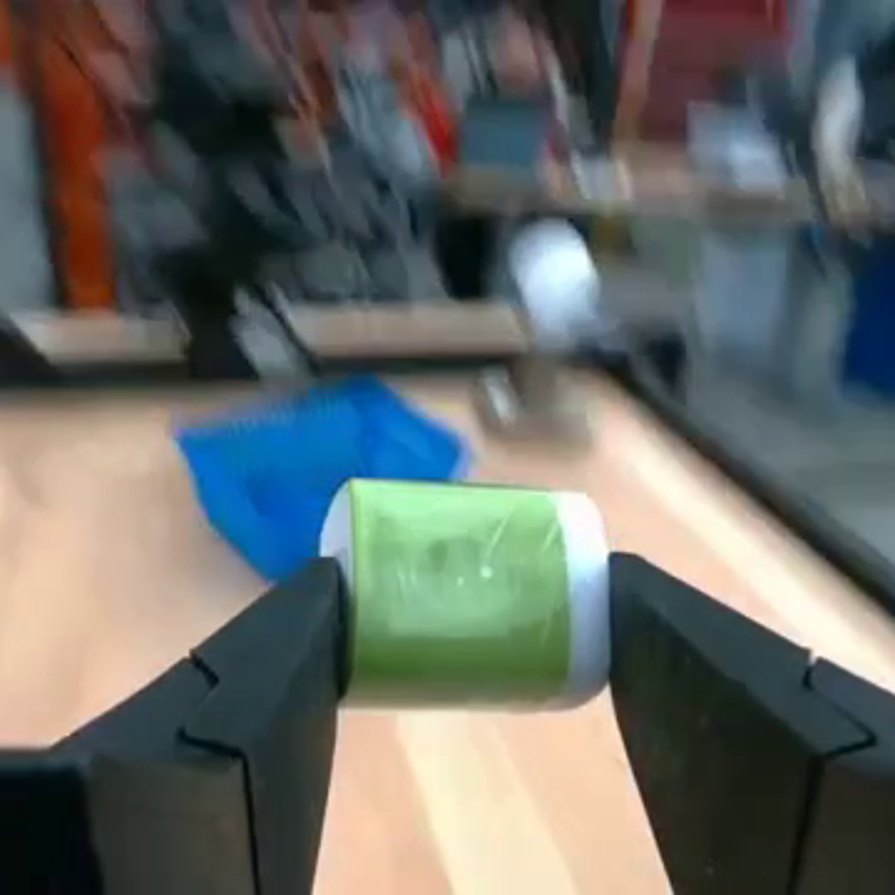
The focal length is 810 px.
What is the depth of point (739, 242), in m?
2.943
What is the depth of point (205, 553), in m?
0.481
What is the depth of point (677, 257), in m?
3.594
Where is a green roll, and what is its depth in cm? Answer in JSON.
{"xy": [463, 592], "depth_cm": 9.8}
